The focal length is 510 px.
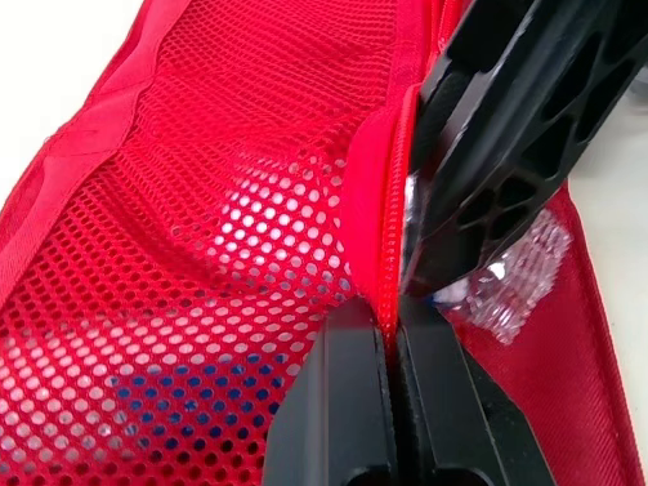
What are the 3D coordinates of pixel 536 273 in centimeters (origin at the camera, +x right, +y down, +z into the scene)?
(5.8, 0.8, 13.7)

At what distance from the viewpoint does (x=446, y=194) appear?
10.3 cm

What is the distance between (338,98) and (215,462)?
11.1cm

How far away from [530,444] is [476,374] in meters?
0.012

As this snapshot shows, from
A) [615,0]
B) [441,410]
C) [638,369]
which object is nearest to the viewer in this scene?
[441,410]

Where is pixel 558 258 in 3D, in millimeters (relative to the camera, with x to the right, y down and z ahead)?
(66, 4, 142)

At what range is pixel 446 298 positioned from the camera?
125 mm

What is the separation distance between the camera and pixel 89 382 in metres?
0.108

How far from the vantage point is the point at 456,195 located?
0.102 meters

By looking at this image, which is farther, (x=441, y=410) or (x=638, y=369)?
(x=638, y=369)

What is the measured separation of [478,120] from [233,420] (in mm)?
76

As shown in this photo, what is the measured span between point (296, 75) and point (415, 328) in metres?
0.122

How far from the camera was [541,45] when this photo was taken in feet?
0.309

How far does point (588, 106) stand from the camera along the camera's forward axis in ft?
0.337

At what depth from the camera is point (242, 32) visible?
191 millimetres

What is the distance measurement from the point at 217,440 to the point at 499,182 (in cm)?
7.5

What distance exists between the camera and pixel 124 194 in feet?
0.496

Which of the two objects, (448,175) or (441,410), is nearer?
(441,410)

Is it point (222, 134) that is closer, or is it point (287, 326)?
point (287, 326)

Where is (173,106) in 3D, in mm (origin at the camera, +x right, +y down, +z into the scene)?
(-52, -47, 177)

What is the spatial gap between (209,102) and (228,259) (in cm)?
7.4

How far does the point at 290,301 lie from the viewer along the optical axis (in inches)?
4.49

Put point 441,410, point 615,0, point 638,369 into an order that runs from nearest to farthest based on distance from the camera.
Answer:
1. point 441,410
2. point 615,0
3. point 638,369
